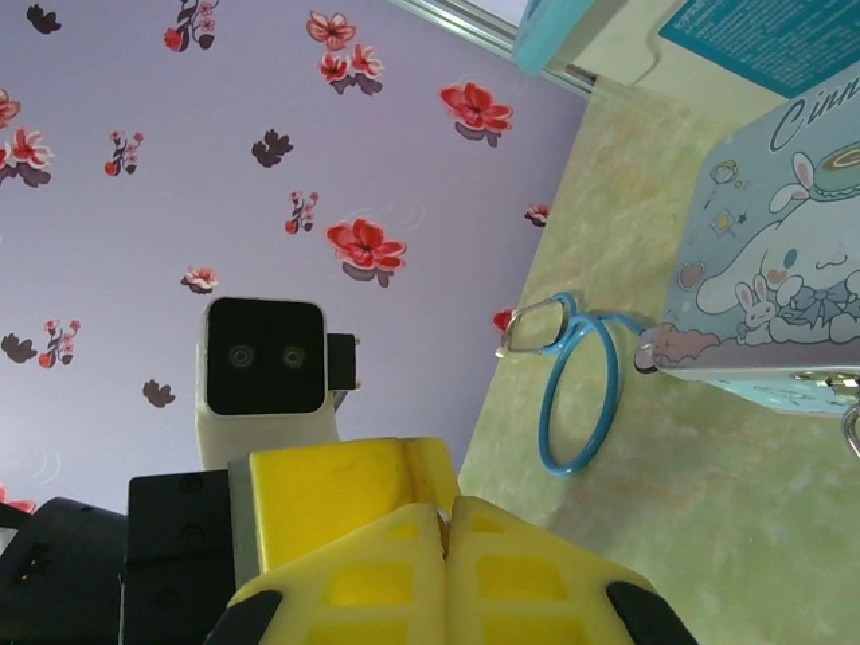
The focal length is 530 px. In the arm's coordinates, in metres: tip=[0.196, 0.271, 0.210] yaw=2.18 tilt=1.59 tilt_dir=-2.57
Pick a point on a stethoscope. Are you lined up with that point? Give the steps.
Stethoscope: at (578, 325)
Spot straight below the gripper: right of the image
Gap right in the image: about -0.060 m
Gap up in the image: about 0.399 m
Image right, in the arm's axes = (cos(yaw), sin(yaw)) = (cos(2.18), sin(2.18)) = (-0.572, 0.820)
Image up, in the arm's axes = (-sin(yaw), cos(yaw)) = (-0.820, -0.572)
Move = gap right * image right + gap up * image up = -0.060 * (-0.572, 0.820) + 0.399 * (-0.820, -0.572) = (-0.293, -0.277) m
Goal = tip + move = (0.196, 0.271) + (-0.293, -0.277) = (-0.097, -0.006) m
Length of the move = sqrt((-0.293)^2 + (-0.277)^2) = 0.403 m
Lined up (within 0.02 m)? 0.403 >= 0.02, so no
